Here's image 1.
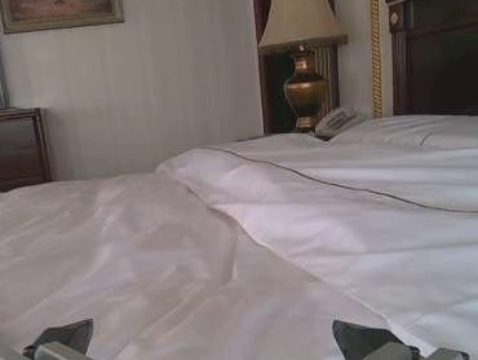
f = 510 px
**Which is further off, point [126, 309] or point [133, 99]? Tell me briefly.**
Farther: point [133, 99]

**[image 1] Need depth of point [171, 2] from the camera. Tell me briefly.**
Somewhere near 3.6 meters.

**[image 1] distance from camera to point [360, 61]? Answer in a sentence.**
I'd estimate 2.5 meters.

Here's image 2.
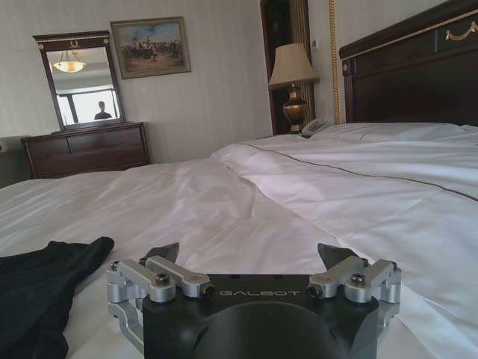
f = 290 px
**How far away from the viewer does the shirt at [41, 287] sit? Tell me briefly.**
Estimated at 0.4 meters.

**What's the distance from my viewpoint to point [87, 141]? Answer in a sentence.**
Its depth is about 2.9 meters.

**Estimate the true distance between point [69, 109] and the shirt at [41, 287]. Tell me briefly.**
Straight line: 3.4 meters.

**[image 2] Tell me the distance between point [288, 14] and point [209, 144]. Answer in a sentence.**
I get 1.8 meters.

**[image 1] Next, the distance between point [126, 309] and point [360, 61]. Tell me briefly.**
Estimated: 2.2 meters.

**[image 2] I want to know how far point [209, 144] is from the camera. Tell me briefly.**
Approximately 3.7 meters.

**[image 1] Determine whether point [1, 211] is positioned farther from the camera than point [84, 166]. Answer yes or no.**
No.

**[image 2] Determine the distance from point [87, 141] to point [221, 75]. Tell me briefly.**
Estimated: 1.7 meters.

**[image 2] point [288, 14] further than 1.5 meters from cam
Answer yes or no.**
Yes.

